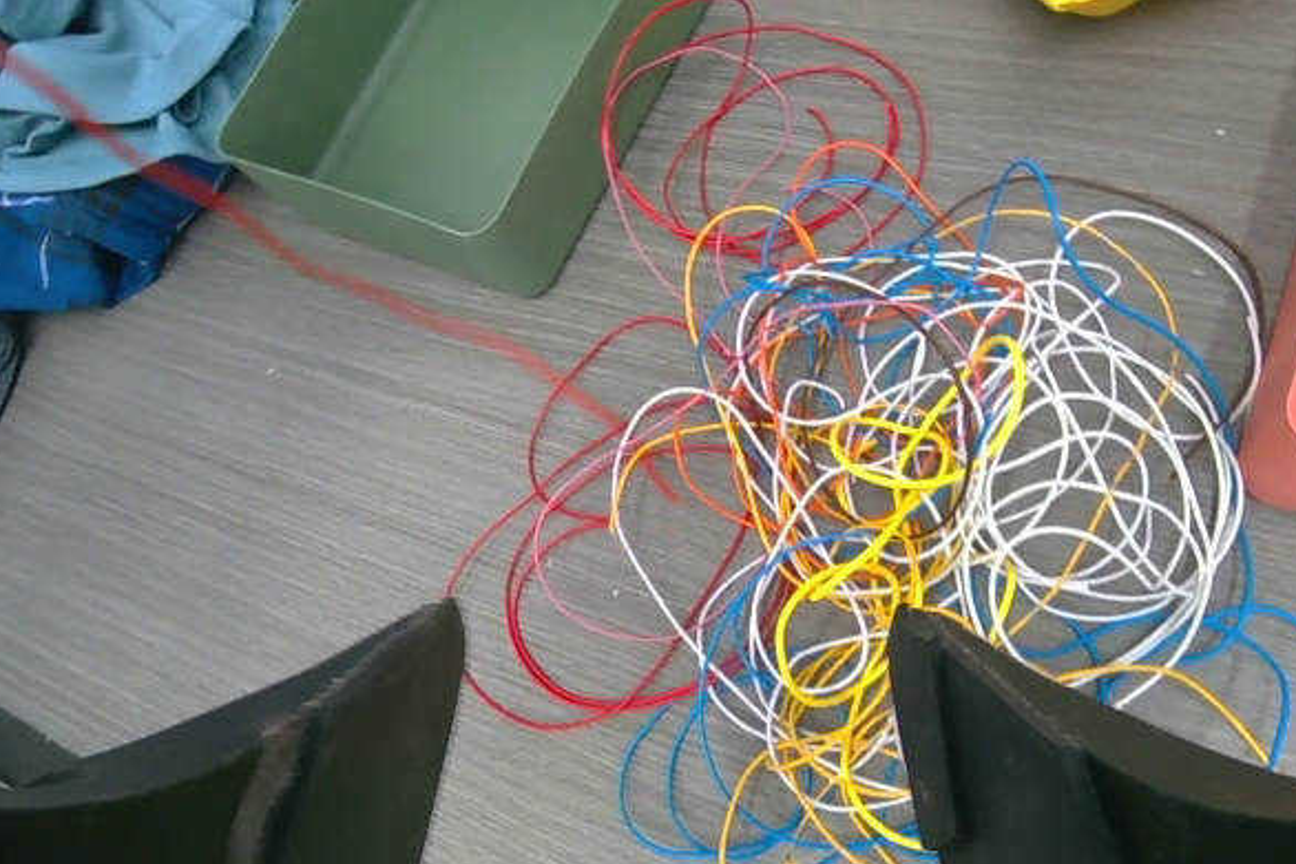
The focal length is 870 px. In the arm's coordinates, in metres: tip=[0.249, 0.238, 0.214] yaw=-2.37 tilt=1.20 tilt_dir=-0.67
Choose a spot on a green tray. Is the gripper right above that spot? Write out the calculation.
Green tray: pixel (427, 129)
Going straight down, the gripper lands at: (836, 724)
Gap right in the image ≈ -0.208 m
Gap up in the image ≈ 0.320 m
Image right, in the arm's axes = (cos(yaw), sin(yaw)) = (cos(-2.37), sin(-2.37)) = (-0.717, -0.697)
Image up, in the arm's axes = (-sin(yaw), cos(yaw)) = (0.697, -0.717)
Move = gap right × image right + gap up × image up = -0.208 × (-0.717, -0.697) + 0.320 × (0.697, -0.717) = (0.372, -0.084) m
Goal = tip + move = (0.249, 0.238) + (0.372, -0.084) = (0.621, 0.154) m
Distance to move = √(0.372² + (-0.084)²) = 0.381 m
Lined up (within 0.02 m)? 0.381 ≥ 0.02, so no
